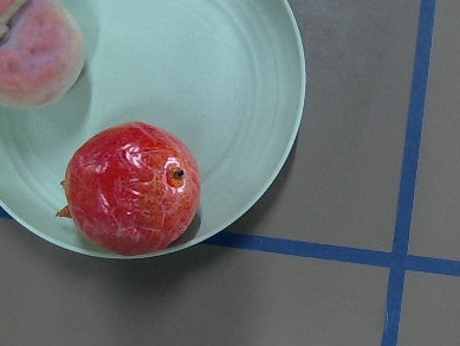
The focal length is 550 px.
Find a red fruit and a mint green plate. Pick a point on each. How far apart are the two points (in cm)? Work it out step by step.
Red fruit: at (130, 184), depth ≈ 30.3 cm
Mint green plate: at (188, 24), depth ≈ 38.1 cm
Offset across the image ≈ 11.8 cm
Depth offset = 38.1 − 30.3 = 7.8 cm
Total distance = √(offset across the image² + depth offset²) = √(11.8² + 7.8²) = 14.1 cm
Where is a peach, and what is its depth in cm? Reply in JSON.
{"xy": [12, 43], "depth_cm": 31.5}
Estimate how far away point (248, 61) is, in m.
0.376
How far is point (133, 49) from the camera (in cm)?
38.2
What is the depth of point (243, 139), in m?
0.372
